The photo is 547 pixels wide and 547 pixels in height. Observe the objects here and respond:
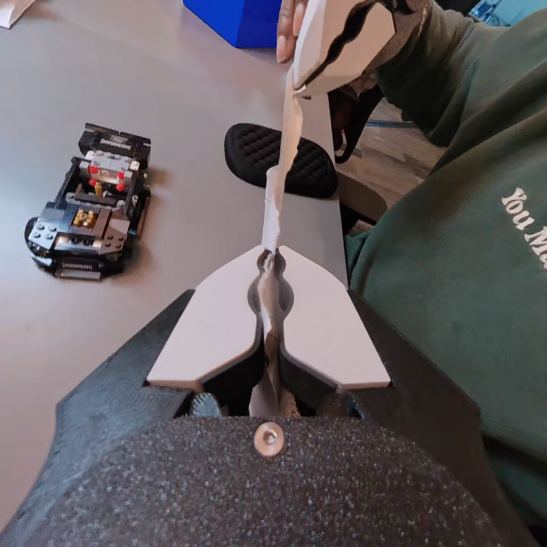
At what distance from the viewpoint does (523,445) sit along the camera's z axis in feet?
0.60

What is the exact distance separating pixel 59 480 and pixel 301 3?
0.877 feet

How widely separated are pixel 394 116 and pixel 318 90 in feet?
11.02

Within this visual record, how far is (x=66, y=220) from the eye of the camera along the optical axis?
208 mm

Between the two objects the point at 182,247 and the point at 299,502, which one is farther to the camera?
the point at 182,247

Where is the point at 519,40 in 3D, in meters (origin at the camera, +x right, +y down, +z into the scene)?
(0.278, -0.264, 0.275)

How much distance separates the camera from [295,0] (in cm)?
17.6

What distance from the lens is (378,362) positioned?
0.07 m

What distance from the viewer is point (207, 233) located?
28.7 centimetres

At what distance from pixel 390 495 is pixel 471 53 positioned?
482mm

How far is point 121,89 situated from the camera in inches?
13.88

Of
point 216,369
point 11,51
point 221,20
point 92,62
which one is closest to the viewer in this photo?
point 216,369

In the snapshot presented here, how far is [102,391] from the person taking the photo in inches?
2.40

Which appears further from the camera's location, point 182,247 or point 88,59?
point 88,59

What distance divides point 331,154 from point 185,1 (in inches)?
21.17

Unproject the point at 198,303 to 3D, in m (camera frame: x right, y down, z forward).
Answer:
(-0.027, 0.010, 0.088)

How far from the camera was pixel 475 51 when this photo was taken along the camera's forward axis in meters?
0.31

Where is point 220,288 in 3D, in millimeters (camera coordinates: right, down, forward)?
(-21, 5, 95)

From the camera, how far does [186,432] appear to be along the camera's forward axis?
0.05m

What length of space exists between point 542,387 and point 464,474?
7.87 inches

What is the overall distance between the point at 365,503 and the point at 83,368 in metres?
0.22

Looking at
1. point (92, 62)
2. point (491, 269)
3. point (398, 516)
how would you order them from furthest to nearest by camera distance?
point (92, 62), point (491, 269), point (398, 516)

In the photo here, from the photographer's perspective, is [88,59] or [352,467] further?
[88,59]
